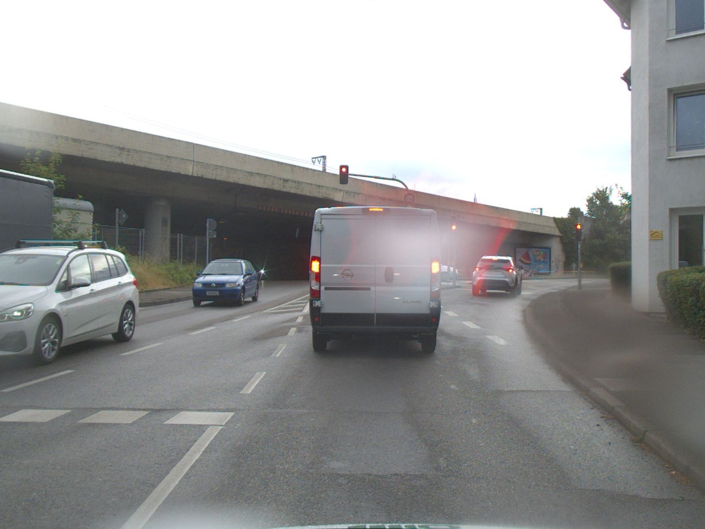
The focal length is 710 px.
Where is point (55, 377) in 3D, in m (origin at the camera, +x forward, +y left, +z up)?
(8.69, 3.59, -1.30)

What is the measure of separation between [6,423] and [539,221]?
229 ft

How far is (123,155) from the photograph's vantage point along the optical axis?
36752 millimetres

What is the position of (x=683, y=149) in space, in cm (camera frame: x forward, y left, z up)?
(1682, -790, 262)

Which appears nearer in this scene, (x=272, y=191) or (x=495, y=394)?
(x=495, y=394)

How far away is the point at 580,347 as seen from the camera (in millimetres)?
11050

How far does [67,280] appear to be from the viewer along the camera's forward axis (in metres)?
10.7

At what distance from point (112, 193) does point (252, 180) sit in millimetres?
8216

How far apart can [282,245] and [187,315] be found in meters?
60.9

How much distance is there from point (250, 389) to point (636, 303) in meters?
14.5

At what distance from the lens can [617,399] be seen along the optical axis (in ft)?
23.2

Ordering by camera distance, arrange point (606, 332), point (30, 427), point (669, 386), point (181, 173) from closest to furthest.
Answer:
1. point (30, 427)
2. point (669, 386)
3. point (606, 332)
4. point (181, 173)

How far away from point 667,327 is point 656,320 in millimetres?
1610

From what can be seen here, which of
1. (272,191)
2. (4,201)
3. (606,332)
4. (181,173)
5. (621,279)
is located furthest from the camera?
(272,191)

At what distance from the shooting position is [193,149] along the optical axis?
131 feet

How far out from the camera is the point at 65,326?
34.2ft

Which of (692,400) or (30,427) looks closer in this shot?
(30,427)

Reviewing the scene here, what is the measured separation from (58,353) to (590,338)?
8494mm

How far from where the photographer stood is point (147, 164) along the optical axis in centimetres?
3792

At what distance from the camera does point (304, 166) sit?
46.9 metres

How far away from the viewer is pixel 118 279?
40.8 feet

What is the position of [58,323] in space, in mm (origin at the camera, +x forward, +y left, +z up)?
(10236, 4185, -801)

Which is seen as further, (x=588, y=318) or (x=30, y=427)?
(x=588, y=318)
